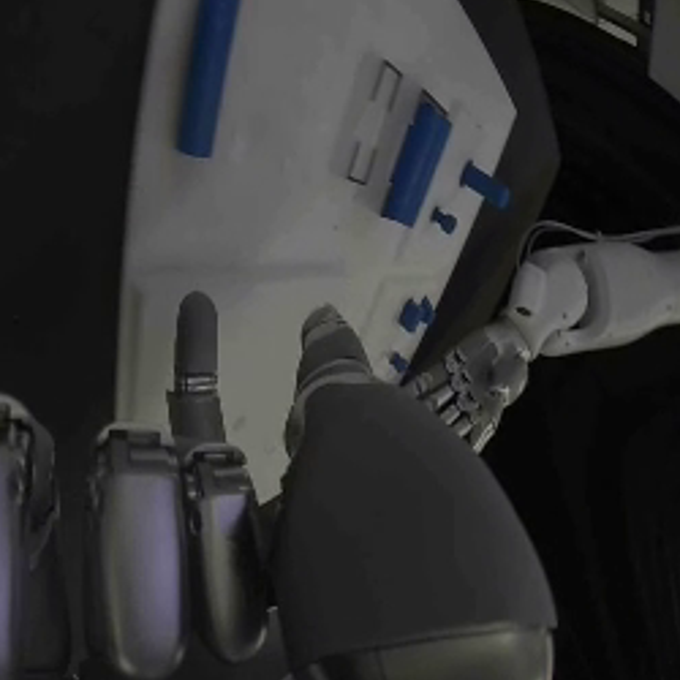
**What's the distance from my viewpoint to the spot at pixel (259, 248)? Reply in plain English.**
The scene depth at the spot at pixel (259, 248) is 18.4cm.

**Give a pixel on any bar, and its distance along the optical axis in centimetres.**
(210, 61), 11.0cm

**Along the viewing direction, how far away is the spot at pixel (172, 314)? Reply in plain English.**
The distance from the camera to the spot at pixel (172, 314) is 15.9cm.

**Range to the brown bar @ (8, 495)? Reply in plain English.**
I can't spot any brown bar.

